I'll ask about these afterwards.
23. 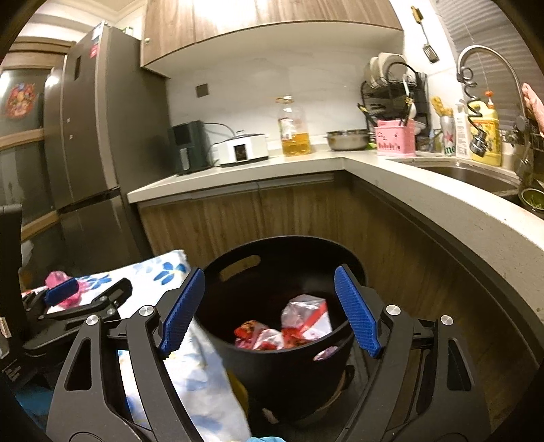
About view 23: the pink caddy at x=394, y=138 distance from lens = 57.7 centimeters.
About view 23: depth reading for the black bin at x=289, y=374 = 16.2 centimeters.
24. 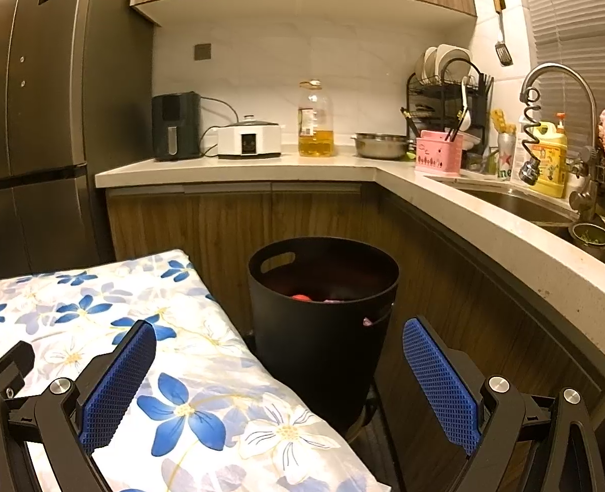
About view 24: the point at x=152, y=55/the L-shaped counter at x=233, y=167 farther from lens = The point at x=152, y=55.
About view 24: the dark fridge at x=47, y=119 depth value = 67.6 centimeters.
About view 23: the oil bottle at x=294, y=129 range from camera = 100.0 centimeters.
